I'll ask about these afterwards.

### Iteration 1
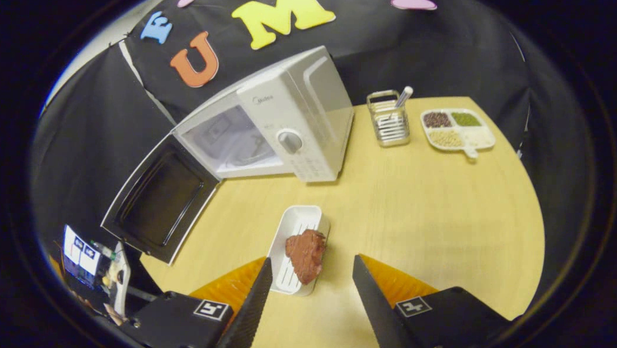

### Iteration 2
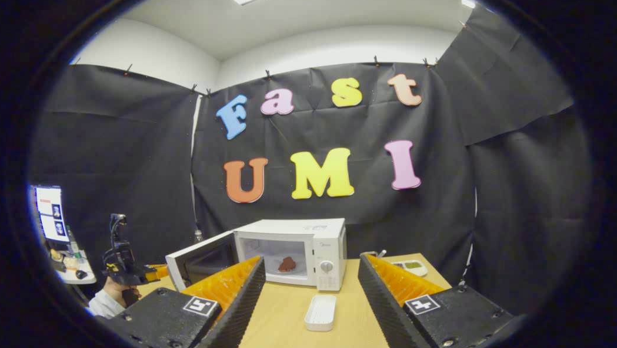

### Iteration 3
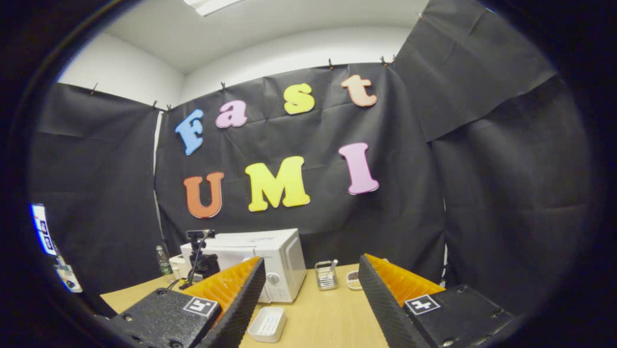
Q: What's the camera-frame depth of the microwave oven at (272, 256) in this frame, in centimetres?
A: 52.0
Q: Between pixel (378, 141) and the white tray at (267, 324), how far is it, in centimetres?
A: 102.0
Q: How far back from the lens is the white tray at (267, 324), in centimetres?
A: 33.4
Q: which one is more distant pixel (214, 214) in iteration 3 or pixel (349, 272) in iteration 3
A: pixel (214, 214) in iteration 3
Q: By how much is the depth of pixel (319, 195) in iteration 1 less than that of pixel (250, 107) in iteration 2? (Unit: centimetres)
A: 80.5
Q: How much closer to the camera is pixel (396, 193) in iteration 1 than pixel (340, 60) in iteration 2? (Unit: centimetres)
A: 88.1
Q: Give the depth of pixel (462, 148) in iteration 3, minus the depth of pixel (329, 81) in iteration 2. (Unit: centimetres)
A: -50.9
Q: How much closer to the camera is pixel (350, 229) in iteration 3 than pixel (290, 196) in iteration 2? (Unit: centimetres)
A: 15.5
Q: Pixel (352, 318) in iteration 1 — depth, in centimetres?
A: 17.5
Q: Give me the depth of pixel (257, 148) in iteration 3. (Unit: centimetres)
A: 108.1
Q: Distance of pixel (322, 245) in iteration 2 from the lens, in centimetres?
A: 57.0
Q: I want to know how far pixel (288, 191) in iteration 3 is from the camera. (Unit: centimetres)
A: 101.3
